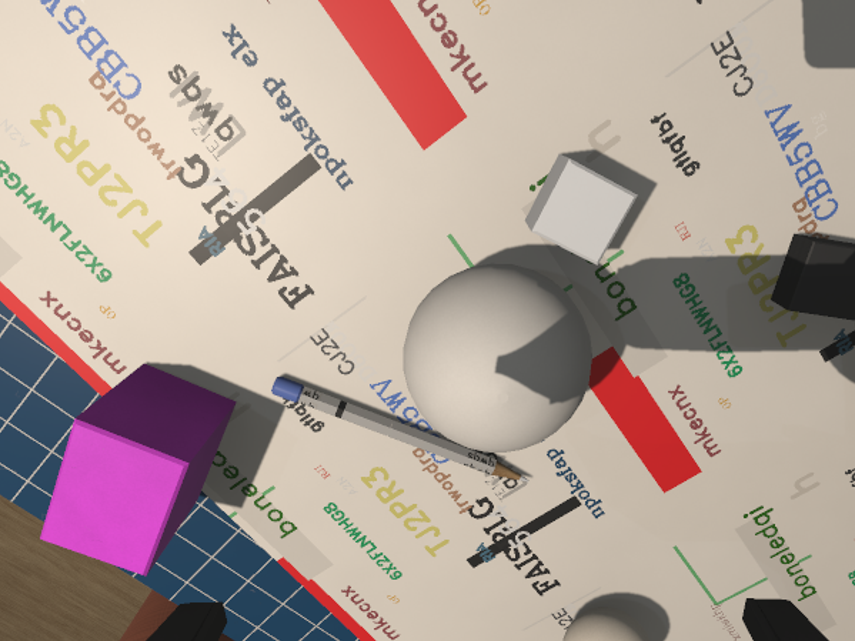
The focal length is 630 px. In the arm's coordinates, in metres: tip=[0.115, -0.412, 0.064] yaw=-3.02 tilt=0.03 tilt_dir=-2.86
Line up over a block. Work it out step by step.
Block: at (578, 209)
Where the gripper would land: (471, 360)
Error right in the image ~ 0.037 m
Error up in the image ~ 0.039 m
Image right, in the arm's axes = (cos(yaw), sin(yaw)) = (cos(-3.02), sin(-3.02)) = (-0.993, -0.121)
Image up, in the arm's axes = (-sin(yaw), cos(yaw)) = (0.121, -0.993)
Move = error right * image right + error up * image up = 0.037 * (-0.993, -0.121) + 0.039 * (0.121, -0.993) = (-0.032, -0.043) m
Target = tip + move = (0.115, -0.412) + (-0.032, -0.043) = (0.083, -0.455) m
Length of the move = sqrt((-0.032)**2 + (-0.043)**2) = 0.054 m
Lined up before moving (within 0.02 m)? 0.054 >= 0.02, so no
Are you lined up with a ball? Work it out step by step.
Ball: at (497, 357)
Where the gripper would land: (471, 360)
Error right in the image ~ 0.007 m
Error up in the image ~ 0.001 m
Image right, in the arm's axes = (cos(yaw), sin(yaw)) = (cos(-3.02), sin(-3.02)) = (-0.993, -0.121)
Image up, in the arm's axes = (-sin(yaw), cos(yaw)) = (0.121, -0.993)
Move = error right * image right + error up * image up = 0.007 * (-0.993, -0.121) + 0.001 * (0.121, -0.993) = (-0.007, -0.002) m
Target = tip + move = (0.115, -0.412) + (-0.007, -0.002) = (0.108, -0.414) m
Length of the move = sqrt((-0.007)**2 + (-0.002)**2) = 0.007 m
Lined up (within 0.02 m)? 0.007 < 0.02, so yes
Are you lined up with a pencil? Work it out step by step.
Pencil: at (390, 428)
Where the gripper would land: (471, 360)
Error right in the image ~ -0.035 m
Error up in the image ~ -0.052 m
Image right, in the arm's axes = (cos(yaw), sin(yaw)) = (cos(-3.02), sin(-3.02)) = (-0.993, -0.121)
Image up, in the arm's axes = (-sin(yaw), cos(yaw)) = (0.121, -0.993)
Move = error right * image right + error up * image up = -0.035 * (-0.993, -0.121) + (-0.052) * (0.121, -0.993) = (0.028, 0.056) m
Target = tip + move = (0.115, -0.412) + (0.028, 0.056) = (0.143, -0.356) m
Length of the move = sqrt(0.028**2 + 0.056**2) = 0.063 m
Lined up (within 0.02 m)? 0.063 >= 0.02, so no
